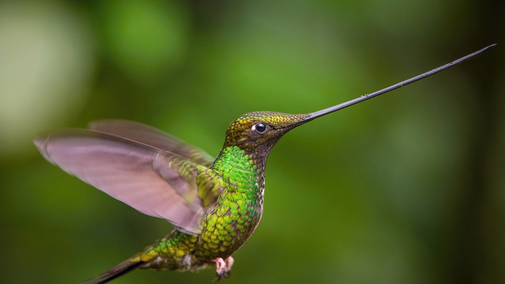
Range to the point at (71,157) (millimeters)?
324 mm
Range to the hummingbird at (183,181) (millimeters)?
364 mm
Range to the point at (239,143) (millimeters)?
371 mm
Range to the point at (60,137) (millimeters)?
325 mm
Range to the point at (70,162) (millimeters)?
322 mm
